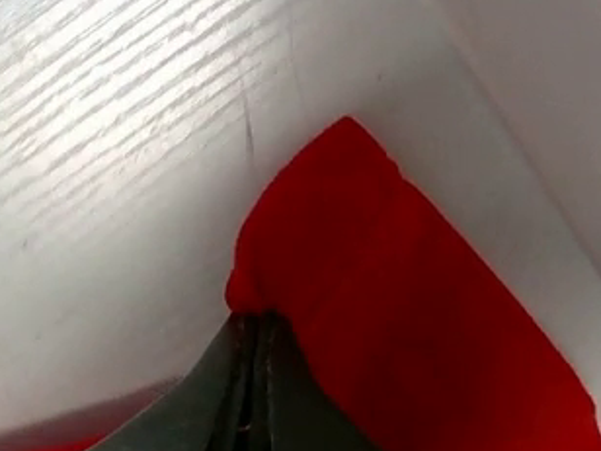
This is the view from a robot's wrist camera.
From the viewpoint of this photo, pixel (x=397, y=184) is 6 in away.
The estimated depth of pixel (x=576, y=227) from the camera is 6 in.
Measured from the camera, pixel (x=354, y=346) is 6 in away.
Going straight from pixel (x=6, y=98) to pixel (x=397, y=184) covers 3 in.
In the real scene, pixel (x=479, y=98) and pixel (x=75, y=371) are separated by 4 in, point to point.
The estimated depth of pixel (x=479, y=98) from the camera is 6 in.
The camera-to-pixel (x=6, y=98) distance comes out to 6 in.
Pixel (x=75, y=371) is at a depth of 6 in.
